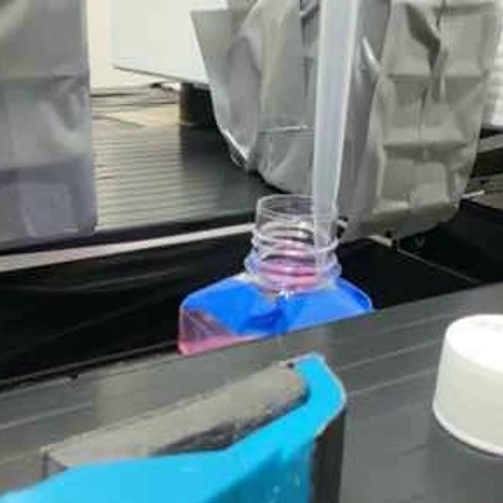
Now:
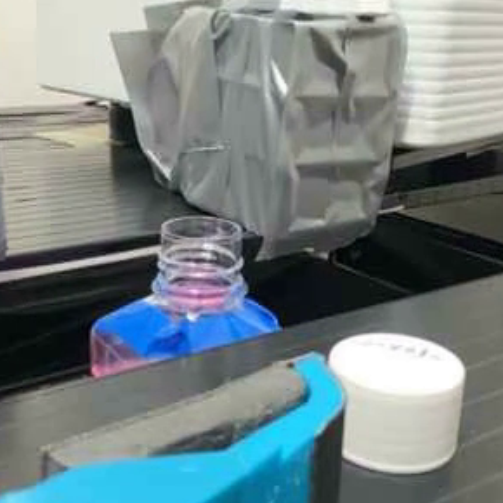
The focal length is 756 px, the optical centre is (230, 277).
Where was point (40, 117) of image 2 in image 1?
[109, 98]
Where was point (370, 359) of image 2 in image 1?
[488, 340]
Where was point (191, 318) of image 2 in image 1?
[286, 296]
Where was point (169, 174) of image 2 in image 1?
[246, 154]
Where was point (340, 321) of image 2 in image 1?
[437, 304]
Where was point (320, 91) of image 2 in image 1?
[411, 69]
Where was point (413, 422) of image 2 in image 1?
out of view
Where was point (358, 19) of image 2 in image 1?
out of view
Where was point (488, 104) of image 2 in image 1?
out of view
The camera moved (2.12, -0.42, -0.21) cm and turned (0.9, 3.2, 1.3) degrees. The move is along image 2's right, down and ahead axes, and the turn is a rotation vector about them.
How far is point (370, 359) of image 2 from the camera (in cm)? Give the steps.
Same point in image 1: (488, 340)
Lens distortion: small
Corrected for the turn = (488, 340) rotated by (-0.9, -3.2, -1.3) degrees = (443, 345)
Shift in x = 443 - 370 = 73 px
Pixels from centre = 443 - 230 = 213 px
Depth = (focal length * move right - pixels from centre * move ahead) / shift = (756 * 2.12 - 213 * (-0.21)) / 73 = (1602.72 - (-44.73)) / 73 = 1647.45 / 73 = 22.6 cm
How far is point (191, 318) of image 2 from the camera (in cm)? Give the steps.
Same point in image 1: (286, 296)
Lens distortion: small
Corrected for the turn = (286, 296) rotated by (-0.9, -3.2, -1.3) degrees = (244, 307)
Shift in x = 244 - 191 = 53 px
Pixels from centre = 244 - 230 = 14 px
Depth = (focal length * move right - pixels from centre * move ahead) / shift = (756 * 2.12 - 14 * (-0.21)) / 53 = (1602.72 - (-2.94)) / 53 = 1605.66 / 53 = 30.3 cm
